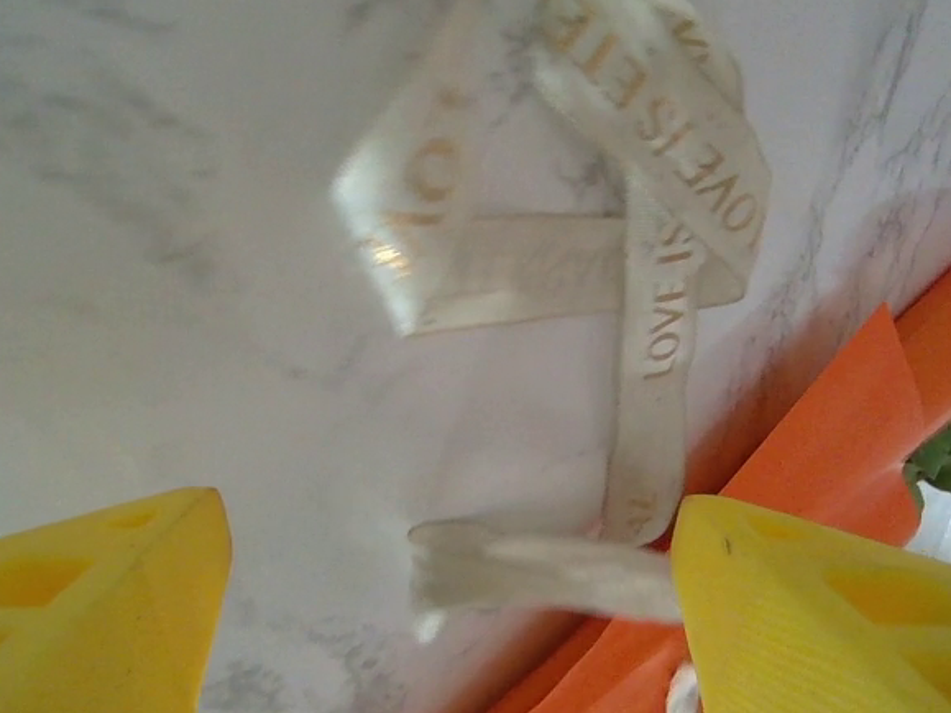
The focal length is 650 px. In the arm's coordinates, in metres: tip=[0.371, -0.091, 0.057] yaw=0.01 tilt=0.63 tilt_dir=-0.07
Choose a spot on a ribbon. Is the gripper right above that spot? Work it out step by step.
Ribbon: at (662, 288)
Where the gripper would land: (320, 377)
Error right in the picture ~ 0.100 m
Error up in the picture ~ -0.010 m, after correcting for the viewing angle (in raw pixels, the point is above the landing spot)
Picture right, in the arm's axes = (cos(yaw), sin(yaw)) = (cos(0.01), sin(0.01)) = (1.000, 0.010)
Picture up, in the arm's axes = (-sin(yaw), cos(yaw)) = (-0.010, 1.000)
Move = error right * picture right + error up * picture up = 0.100 * (1.000, 0.010) + (-0.010) * (-0.010, 1.000) = (0.100, -0.009) m
New position = tip + move = (0.371, -0.091) + (0.100, -0.009) = (0.471, -0.100) m
Distance to move = sqrt(0.100**2 + (-0.009)**2) = 0.100 m
Lined up (within 0.02 m)? 0.100 >= 0.02, so no
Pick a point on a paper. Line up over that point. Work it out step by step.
Paper: at (851, 427)
Where the gripper would land: (320, 377)
Error right in the picture ~ 0.193 m
Error up in the picture ~ -0.086 m
Picture right, in the arm's axes = (cos(yaw), sin(yaw)) = (cos(0.01), sin(0.01)) = (1.000, 0.010)
Picture up, in the arm's axes = (-sin(yaw), cos(yaw)) = (-0.010, 1.000)
Move = error right * picture right + error up * picture up = 0.193 * (1.000, 0.010) + (-0.086) * (-0.010, 1.000) = (0.194, -0.084) m
New position = tip + move = (0.371, -0.091) + (0.194, -0.084) = (0.565, -0.175) m
Distance to move = sqrt(0.194**2 + (-0.084)**2) = 0.211 m
Lined up already (within 0.02 m)? 0.211 >= 0.02, so no
